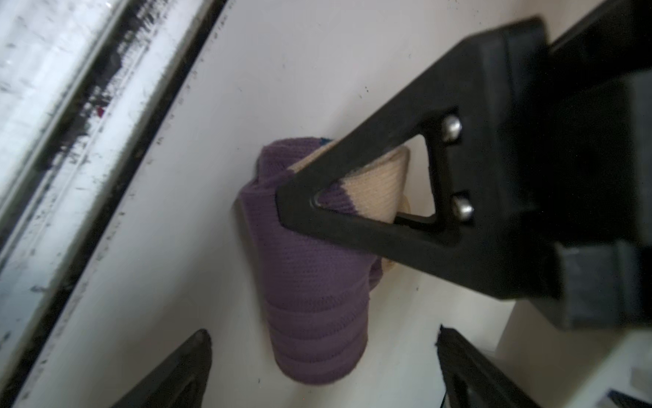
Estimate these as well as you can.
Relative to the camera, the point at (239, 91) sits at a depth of 10.6 centimetres.
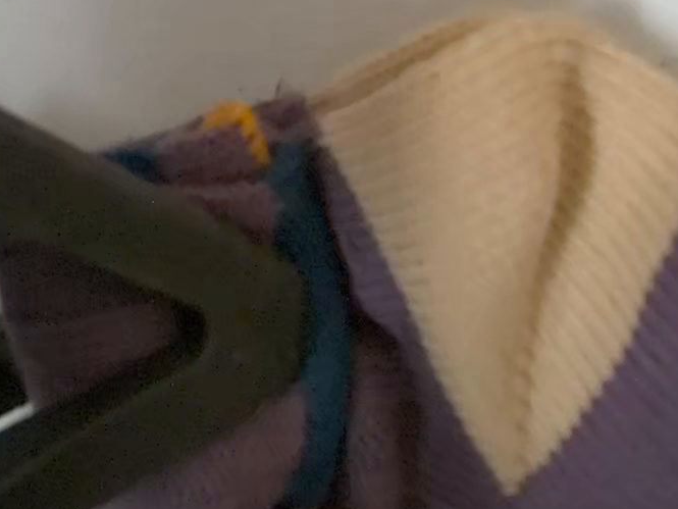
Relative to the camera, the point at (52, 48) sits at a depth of 11.5 centimetres.
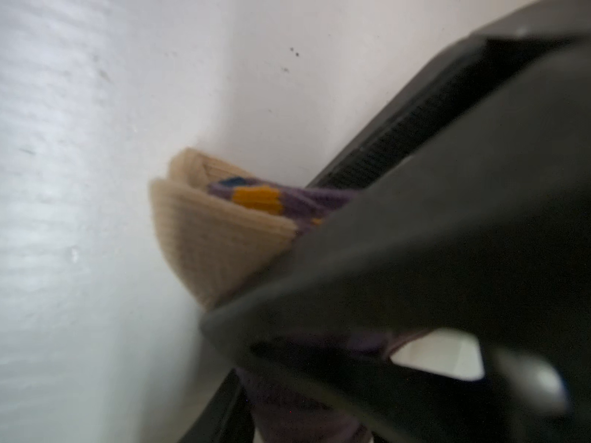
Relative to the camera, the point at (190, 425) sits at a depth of 9.4 centimetres.
